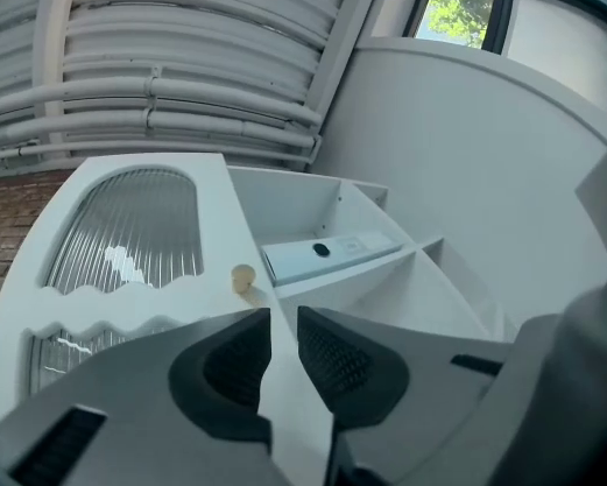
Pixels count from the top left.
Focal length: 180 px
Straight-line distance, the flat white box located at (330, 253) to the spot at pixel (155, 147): 111.6 cm.
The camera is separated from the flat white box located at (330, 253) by 28.0 cm.
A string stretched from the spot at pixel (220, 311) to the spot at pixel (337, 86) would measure 167.6 cm.
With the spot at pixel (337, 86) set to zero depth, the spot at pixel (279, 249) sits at -85.6 cm.
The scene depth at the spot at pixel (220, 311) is 13.5 cm.
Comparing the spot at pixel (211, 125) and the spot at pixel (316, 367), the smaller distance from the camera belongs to the spot at pixel (316, 367).
